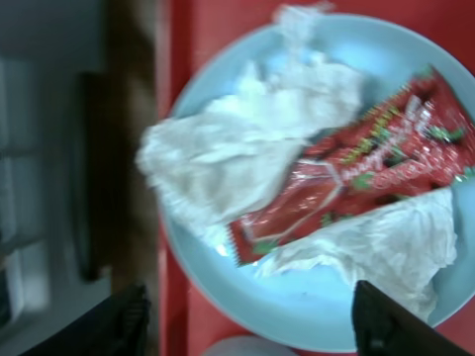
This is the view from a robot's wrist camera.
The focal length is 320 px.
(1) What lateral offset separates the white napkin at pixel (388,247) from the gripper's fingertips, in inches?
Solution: right: 3 inches
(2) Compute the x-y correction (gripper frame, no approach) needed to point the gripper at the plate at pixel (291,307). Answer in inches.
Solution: right: 1 inch; down: 4 inches
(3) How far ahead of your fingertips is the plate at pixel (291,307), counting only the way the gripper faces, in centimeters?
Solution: 8 centimeters
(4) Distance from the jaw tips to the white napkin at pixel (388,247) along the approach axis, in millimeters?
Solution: 71 millimeters
